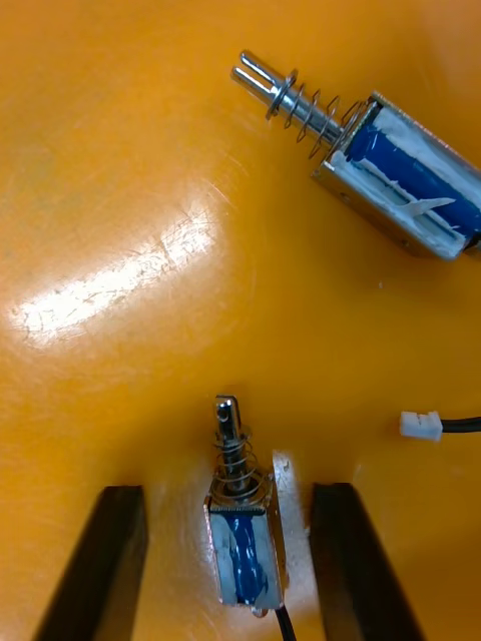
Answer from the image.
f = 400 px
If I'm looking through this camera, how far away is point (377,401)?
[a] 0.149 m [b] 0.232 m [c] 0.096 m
[c] 0.096 m
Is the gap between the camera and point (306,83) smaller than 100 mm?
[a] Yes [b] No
[a] Yes
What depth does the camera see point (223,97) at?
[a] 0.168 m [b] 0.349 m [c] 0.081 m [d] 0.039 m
[c] 0.081 m
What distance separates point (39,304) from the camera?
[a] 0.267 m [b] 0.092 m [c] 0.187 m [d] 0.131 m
[b] 0.092 m
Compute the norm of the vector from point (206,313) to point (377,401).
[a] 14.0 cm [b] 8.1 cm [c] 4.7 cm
[c] 4.7 cm
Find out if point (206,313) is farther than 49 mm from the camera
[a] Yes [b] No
[a] Yes
